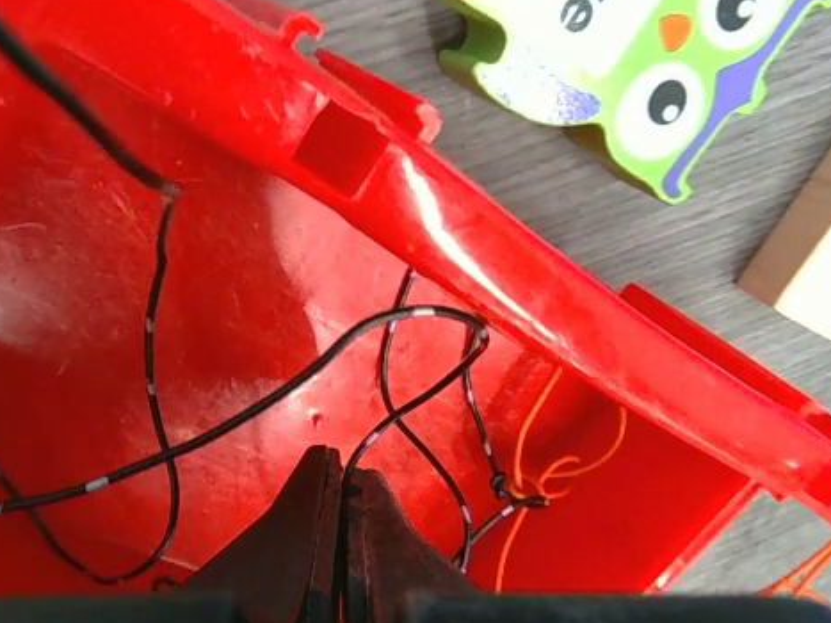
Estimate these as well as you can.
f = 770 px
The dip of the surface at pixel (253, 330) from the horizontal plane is 1°.
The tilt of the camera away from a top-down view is 31°.
